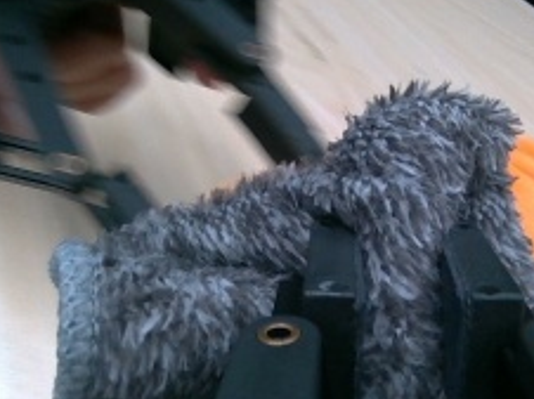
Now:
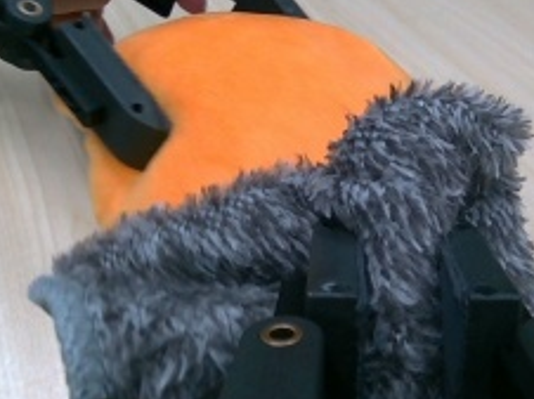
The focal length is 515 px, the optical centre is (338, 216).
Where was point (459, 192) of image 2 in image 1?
moved
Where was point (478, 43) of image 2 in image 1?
hidden
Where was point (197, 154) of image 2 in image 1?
hidden
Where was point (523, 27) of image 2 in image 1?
out of view
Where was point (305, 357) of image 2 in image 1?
on the gripper
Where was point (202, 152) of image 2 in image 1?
hidden
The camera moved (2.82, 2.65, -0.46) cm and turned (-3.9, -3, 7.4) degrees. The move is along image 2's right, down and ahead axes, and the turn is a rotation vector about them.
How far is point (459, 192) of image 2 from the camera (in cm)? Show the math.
Same point in image 1: it moved, so can't triangulate
Depth: about 9.3 cm
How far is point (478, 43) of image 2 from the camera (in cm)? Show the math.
Same point in image 1: hidden, so can't triangulate
Depth: about 37.0 cm
